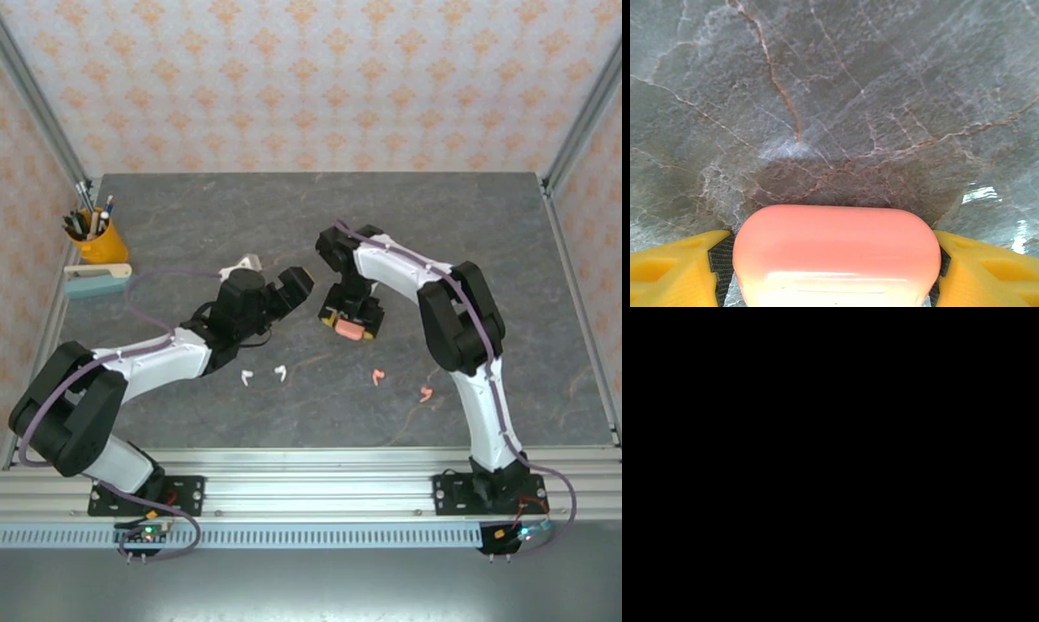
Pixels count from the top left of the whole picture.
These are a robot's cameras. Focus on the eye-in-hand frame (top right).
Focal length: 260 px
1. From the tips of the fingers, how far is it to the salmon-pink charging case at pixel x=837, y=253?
2.6 cm
